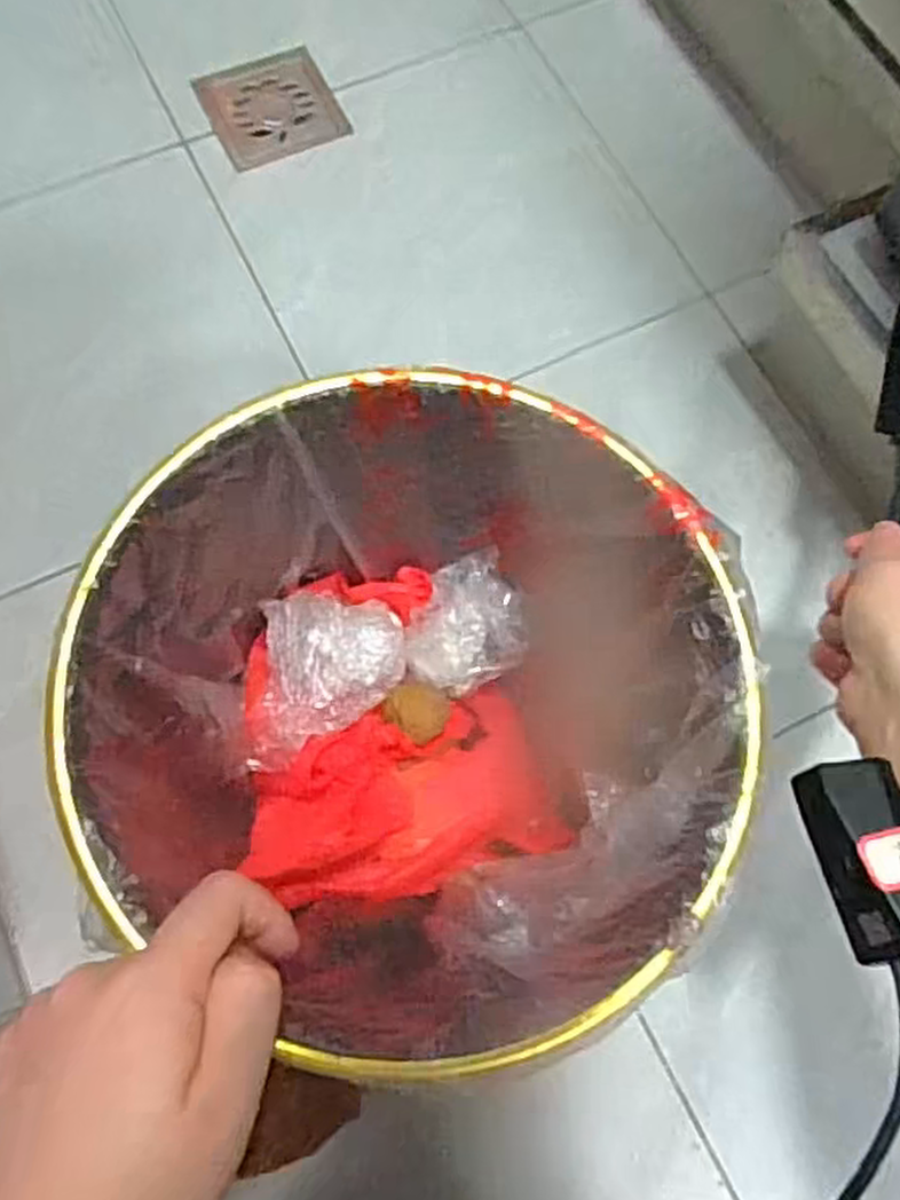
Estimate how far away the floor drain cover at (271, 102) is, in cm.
67.9
